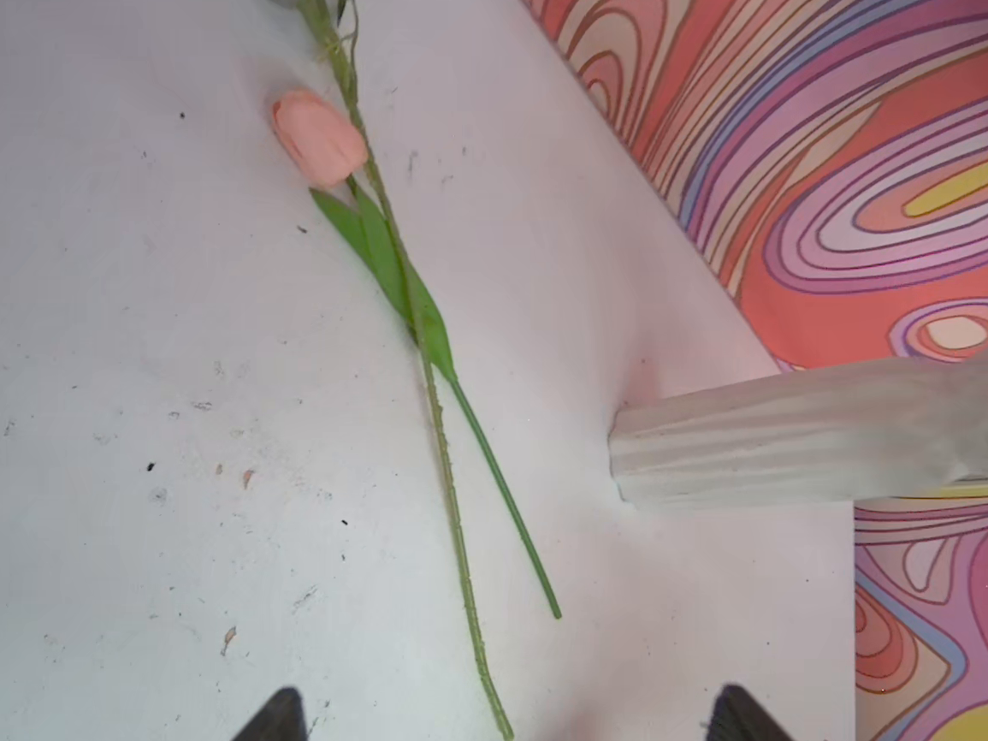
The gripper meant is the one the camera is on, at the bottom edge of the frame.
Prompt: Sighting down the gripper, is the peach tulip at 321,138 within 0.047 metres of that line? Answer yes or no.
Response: No.

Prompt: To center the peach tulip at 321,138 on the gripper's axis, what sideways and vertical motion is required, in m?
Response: Left by 0.087 metres, up by 0.068 metres.

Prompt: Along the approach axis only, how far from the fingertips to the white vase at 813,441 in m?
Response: 0.233 metres.

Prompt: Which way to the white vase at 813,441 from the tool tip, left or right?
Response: Right.

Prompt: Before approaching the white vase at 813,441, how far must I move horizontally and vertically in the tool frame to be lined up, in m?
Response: Right by 0.186 metres, down by 0.089 metres.

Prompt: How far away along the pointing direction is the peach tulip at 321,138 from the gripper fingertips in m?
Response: 0.243 metres.

